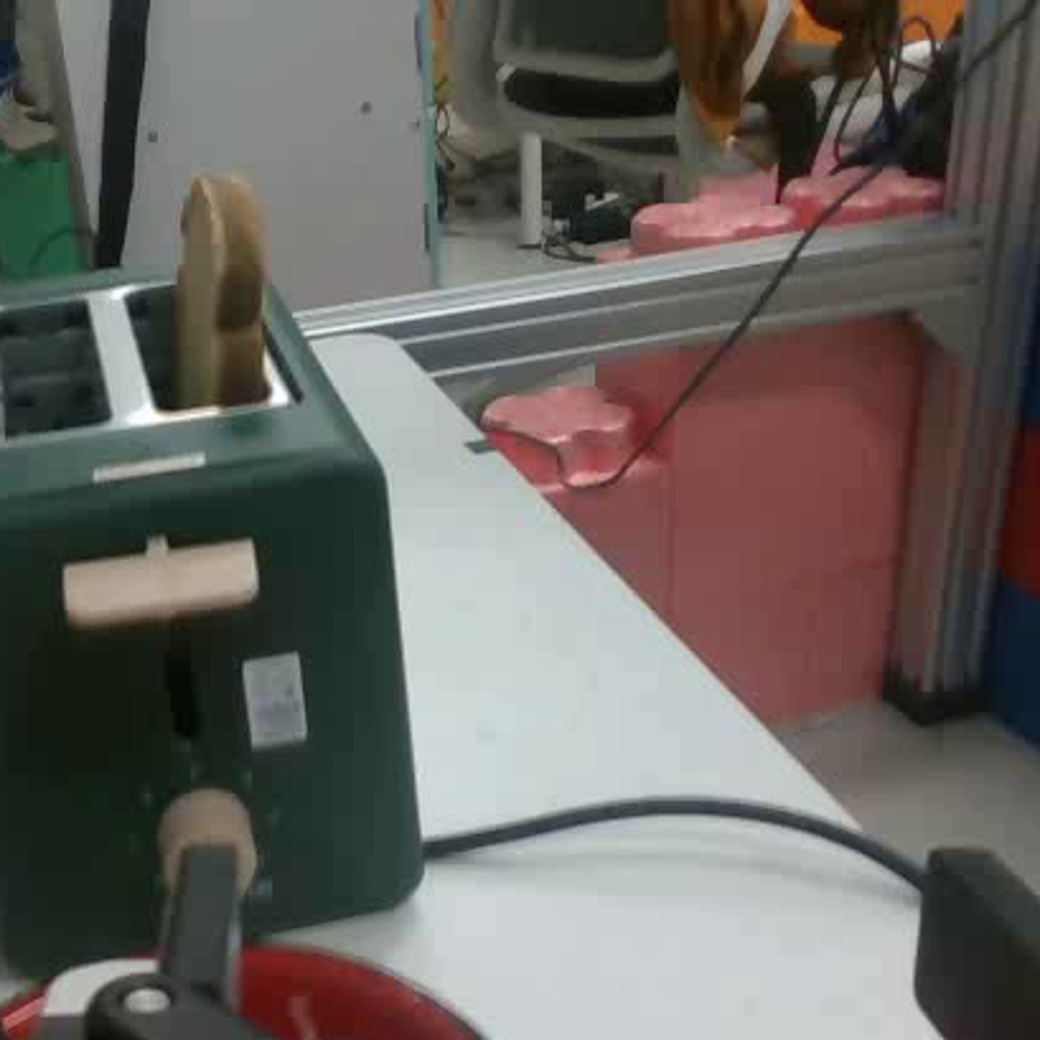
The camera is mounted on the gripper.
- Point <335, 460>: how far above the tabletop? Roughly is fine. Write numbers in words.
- Sixteen centimetres.
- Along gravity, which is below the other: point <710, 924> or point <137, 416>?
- Point <710, 924>.
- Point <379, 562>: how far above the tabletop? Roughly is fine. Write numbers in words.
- Thirteen centimetres.
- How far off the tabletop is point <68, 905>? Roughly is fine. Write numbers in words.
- Three centimetres.
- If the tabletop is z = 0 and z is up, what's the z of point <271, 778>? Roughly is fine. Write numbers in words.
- Six centimetres.
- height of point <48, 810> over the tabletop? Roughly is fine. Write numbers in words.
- Seven centimetres.
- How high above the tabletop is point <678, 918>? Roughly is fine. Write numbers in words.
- Zero centimetres.
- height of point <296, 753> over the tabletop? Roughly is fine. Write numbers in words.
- Seven centimetres.
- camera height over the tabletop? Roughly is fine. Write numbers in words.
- Thirty-two centimetres.
